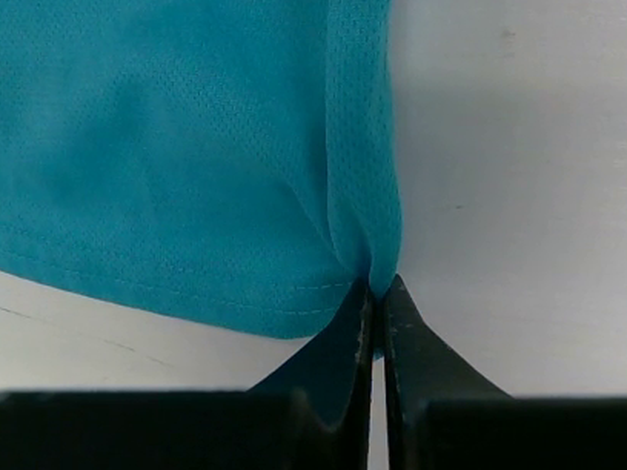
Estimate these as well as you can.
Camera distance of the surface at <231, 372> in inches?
7.8 inches
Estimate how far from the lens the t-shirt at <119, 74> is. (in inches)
6.1 inches
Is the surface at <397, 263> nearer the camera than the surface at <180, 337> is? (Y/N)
Y
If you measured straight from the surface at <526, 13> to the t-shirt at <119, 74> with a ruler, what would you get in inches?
3.9 inches
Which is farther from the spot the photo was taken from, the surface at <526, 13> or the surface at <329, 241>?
the surface at <329, 241>
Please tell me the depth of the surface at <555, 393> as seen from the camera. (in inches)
6.2 inches
